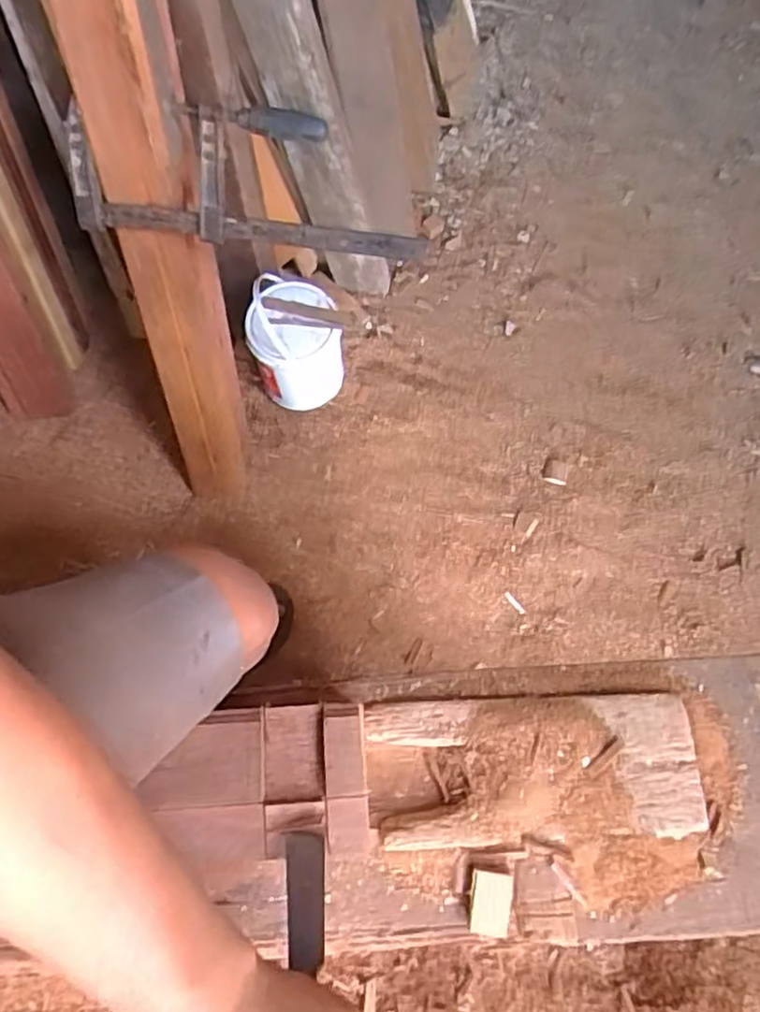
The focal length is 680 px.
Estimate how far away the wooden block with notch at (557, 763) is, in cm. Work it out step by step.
Endpoints: (380, 828), (708, 813)
Real span ≈ 25.7 cm
Span in pixels = √((708 − 380)² + (828 − 813)²) = 328 px
Depth = focal length × real span / span in pixels = 680 × 25.7 / 328 = 53.3 cm
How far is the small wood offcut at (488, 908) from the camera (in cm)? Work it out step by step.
Endpoints: (493, 872), (487, 938)
Real span ≈ 4.8 cm
Span in pixels = √((493 − 487)² + (938 − 872)²) = 66 px
Depth = focal length × real span / span in pixels = 680 × 4.8 / 66 = 49.5 cm
